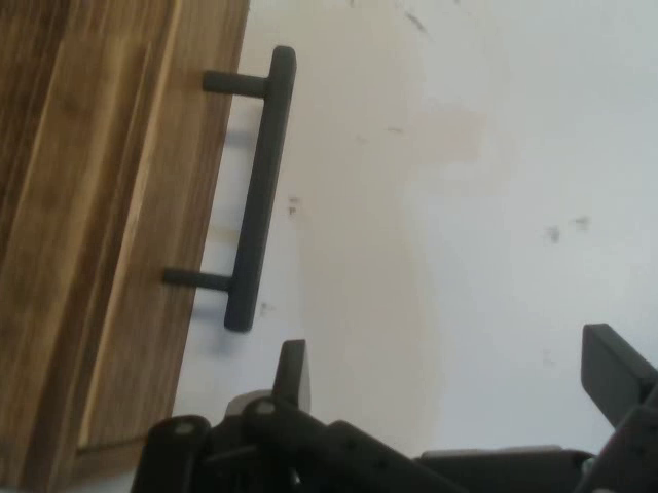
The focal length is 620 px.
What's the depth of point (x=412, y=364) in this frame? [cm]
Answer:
That's 40.6 centimetres.
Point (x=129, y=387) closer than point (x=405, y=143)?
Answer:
Yes.
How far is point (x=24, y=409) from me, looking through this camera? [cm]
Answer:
That's 28.4 centimetres.
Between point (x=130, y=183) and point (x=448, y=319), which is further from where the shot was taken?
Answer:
I think point (x=448, y=319).
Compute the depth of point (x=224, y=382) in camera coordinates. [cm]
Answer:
It's 41.6 centimetres away.
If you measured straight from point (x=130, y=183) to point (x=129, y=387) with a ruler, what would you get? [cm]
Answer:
Roughly 11.0 centimetres in a straight line.
